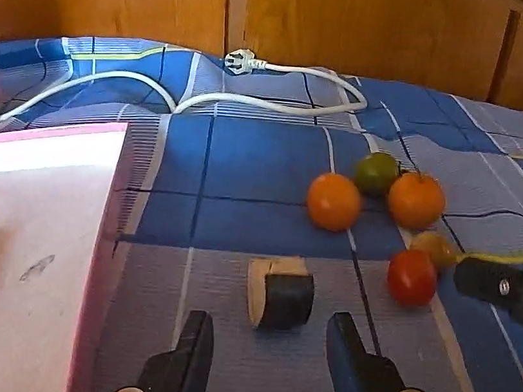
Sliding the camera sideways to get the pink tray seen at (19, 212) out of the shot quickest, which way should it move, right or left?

right

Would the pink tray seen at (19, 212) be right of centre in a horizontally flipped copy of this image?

yes

